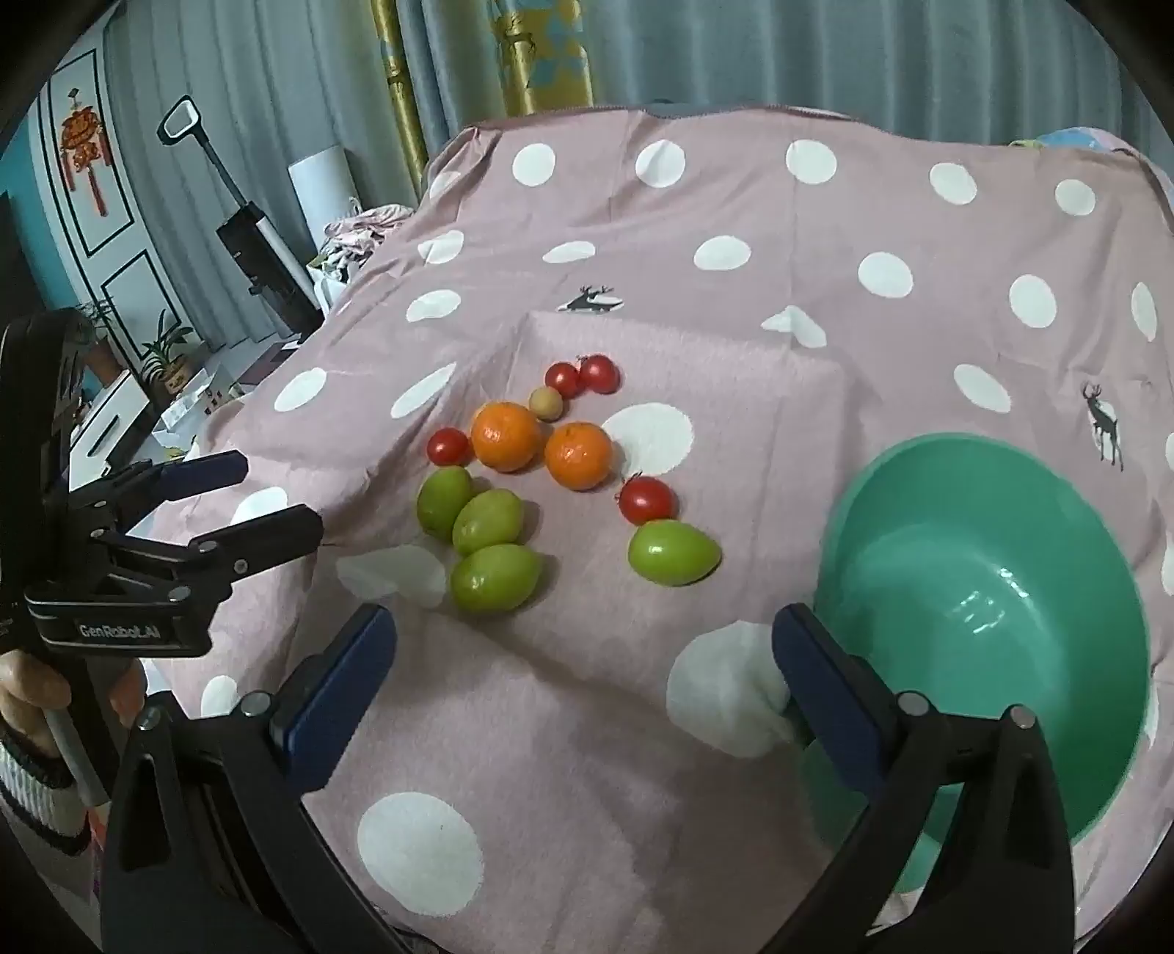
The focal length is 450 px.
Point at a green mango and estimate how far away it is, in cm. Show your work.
Location: (666, 551)
Endpoints: (631, 540), (715, 568)
Span in the image = sqrt((715 - 631)^2 + (568 - 540)^2) = 89 px
True span: about 4.5 cm
Depth = focal length * true span / span in the image = 450 * 4.5 / 89 = 22.8 cm
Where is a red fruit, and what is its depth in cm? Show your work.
Location: (646, 498)
Endpoints: (618, 503), (671, 491)
Span in the image = sqrt((671 - 618)^2 + (503 - 491)^2) = 54 px
True span: about 3.0 cm
Depth = focal length * true span / span in the image = 450 * 3.0 / 54 = 25.0 cm
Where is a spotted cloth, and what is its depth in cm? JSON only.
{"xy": [805, 293], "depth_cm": 40.4}
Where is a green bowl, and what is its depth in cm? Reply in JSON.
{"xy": [931, 581], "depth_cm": 19.2}
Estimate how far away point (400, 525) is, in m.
0.283
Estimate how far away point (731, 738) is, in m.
0.150
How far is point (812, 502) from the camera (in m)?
0.216
